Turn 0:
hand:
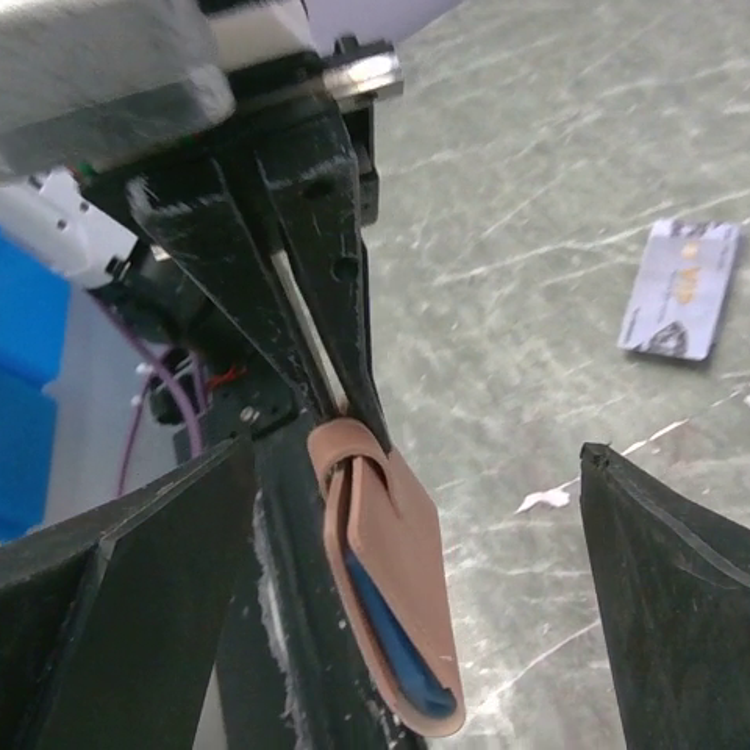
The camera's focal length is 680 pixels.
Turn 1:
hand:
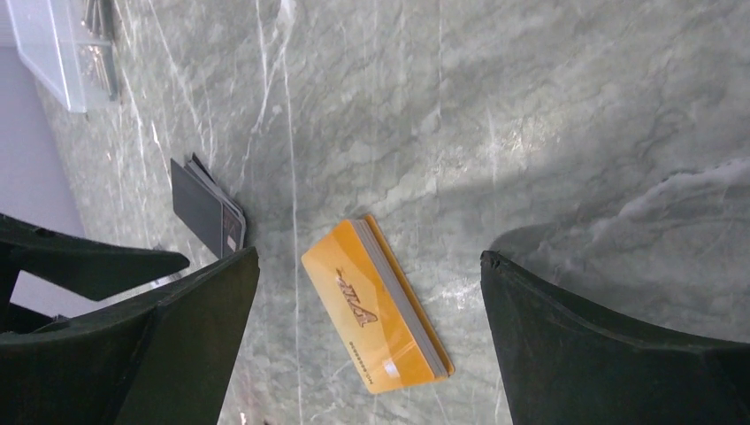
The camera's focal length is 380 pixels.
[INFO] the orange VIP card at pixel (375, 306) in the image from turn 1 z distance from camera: 190 mm
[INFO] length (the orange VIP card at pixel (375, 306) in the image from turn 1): 86 mm
